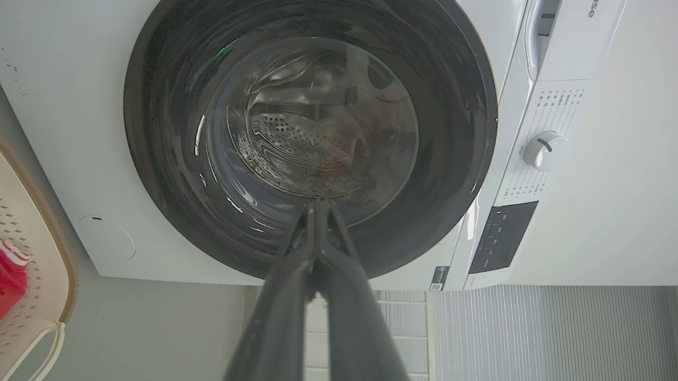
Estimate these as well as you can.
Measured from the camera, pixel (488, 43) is 38.5 cm away.
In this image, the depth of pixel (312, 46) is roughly 41.0 cm.
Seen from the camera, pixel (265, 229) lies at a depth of 52.4 cm.
